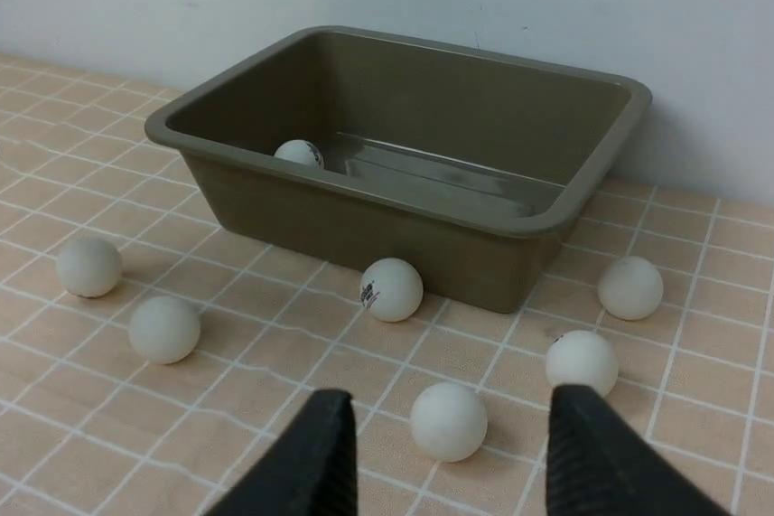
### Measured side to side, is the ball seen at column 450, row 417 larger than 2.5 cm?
Yes.

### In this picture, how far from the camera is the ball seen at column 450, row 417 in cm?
About 41.4 cm.

